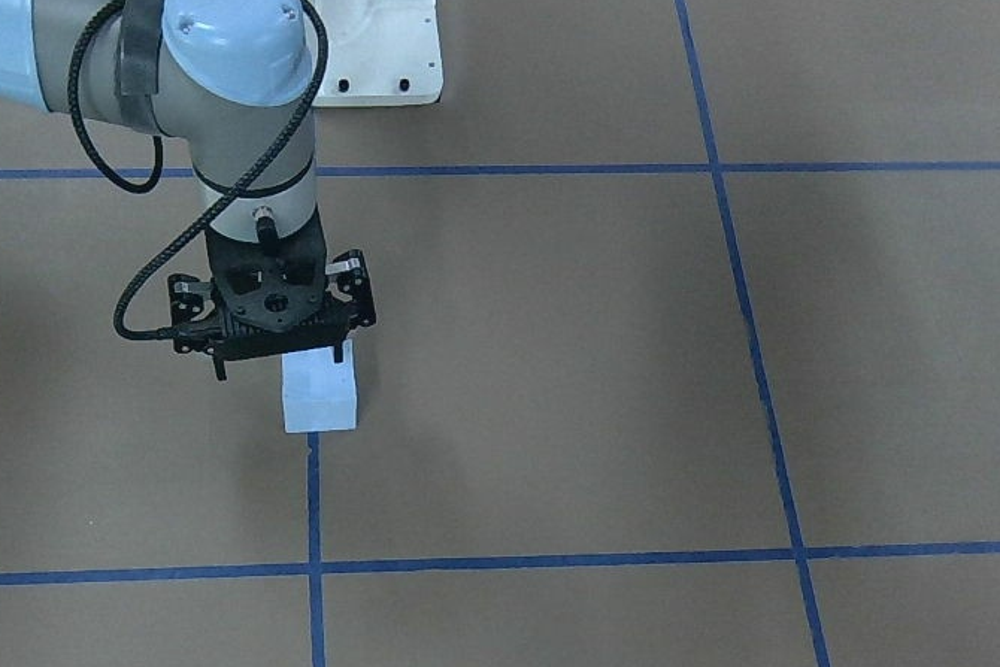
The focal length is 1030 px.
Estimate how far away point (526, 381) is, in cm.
91.7
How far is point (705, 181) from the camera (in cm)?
101.5
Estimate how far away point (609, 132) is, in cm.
103.5
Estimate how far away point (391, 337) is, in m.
0.92
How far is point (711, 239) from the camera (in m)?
0.98
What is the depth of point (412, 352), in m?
0.92
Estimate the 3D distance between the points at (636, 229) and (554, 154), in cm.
11.3
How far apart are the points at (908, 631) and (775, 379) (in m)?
0.24
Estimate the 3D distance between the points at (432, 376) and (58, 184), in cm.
40.2
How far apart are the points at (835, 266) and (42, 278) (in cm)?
73.8
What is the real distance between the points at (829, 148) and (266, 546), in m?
0.70
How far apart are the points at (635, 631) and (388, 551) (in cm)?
20.7
